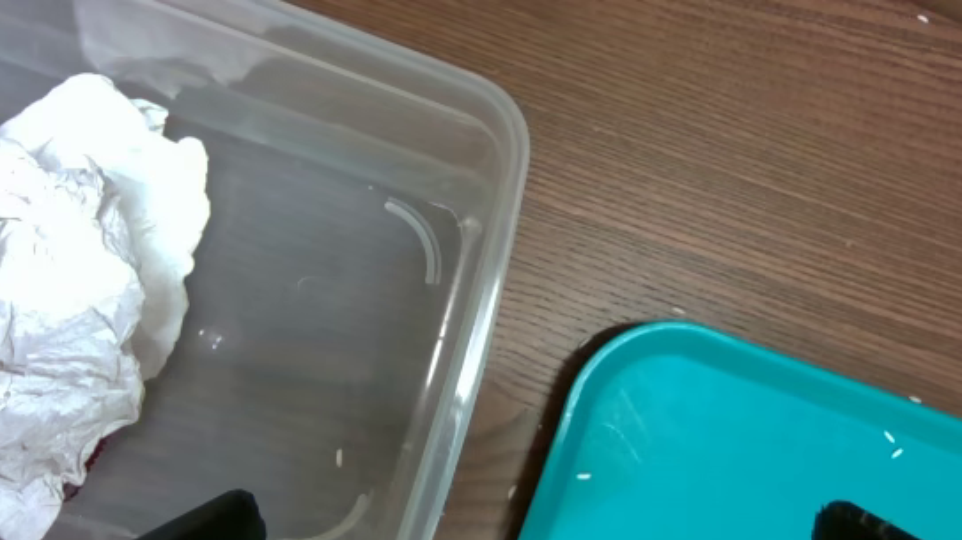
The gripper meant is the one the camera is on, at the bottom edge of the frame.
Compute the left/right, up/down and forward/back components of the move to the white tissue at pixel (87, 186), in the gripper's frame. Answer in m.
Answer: left: 0.146 meters, up: 0.030 meters, forward: 0.114 meters
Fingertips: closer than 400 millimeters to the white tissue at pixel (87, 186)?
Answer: yes
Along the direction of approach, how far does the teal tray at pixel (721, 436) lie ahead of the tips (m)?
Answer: 0.141 meters
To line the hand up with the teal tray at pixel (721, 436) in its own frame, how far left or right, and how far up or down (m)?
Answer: right: 0.083 meters, down: 0.090 meters
